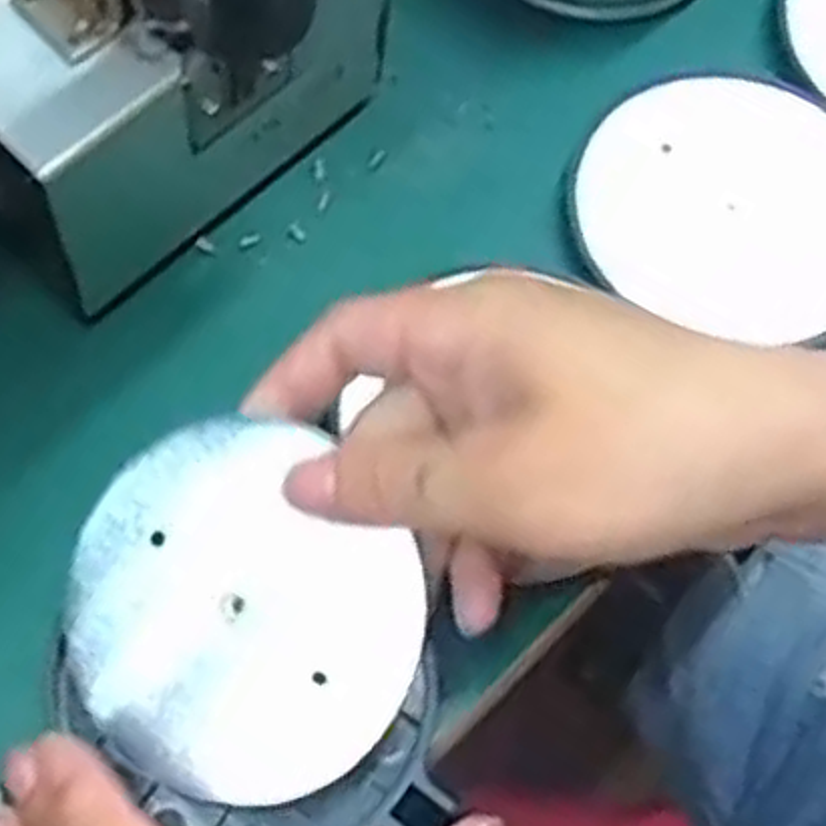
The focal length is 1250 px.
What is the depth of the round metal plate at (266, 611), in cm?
31.5
